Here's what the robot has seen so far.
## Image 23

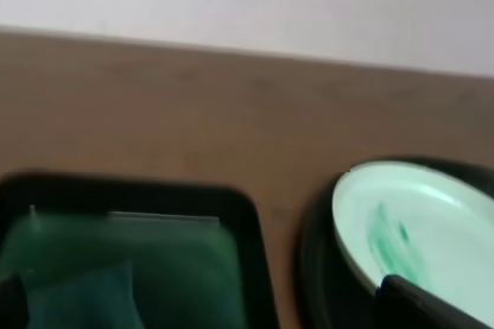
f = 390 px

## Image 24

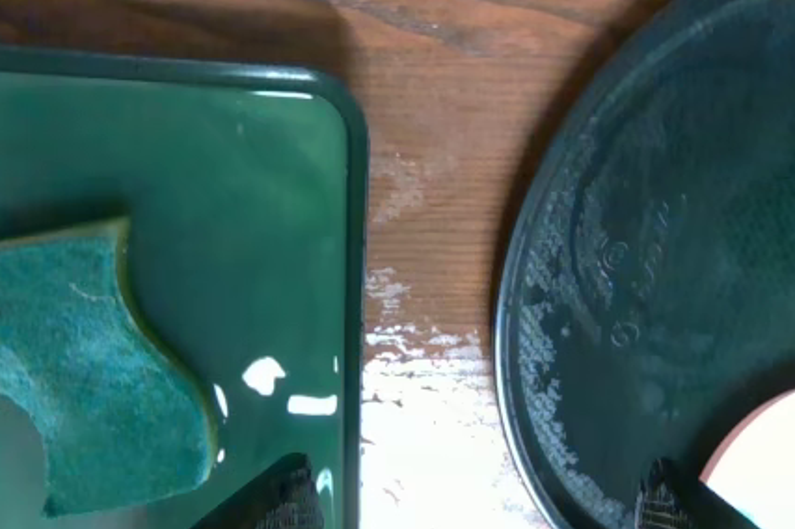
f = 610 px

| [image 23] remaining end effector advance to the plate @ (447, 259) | 17.4 cm. |
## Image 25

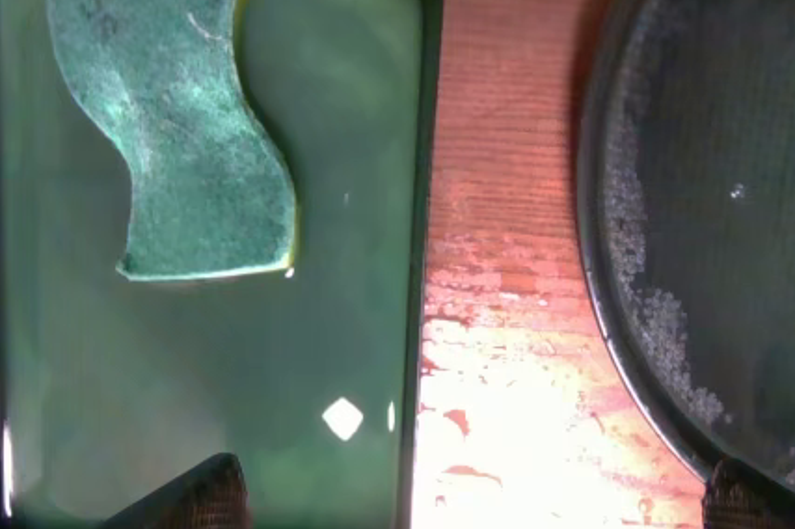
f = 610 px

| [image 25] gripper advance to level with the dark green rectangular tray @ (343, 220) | 17.0 cm. |
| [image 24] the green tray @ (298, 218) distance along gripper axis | 17.4 cm. |
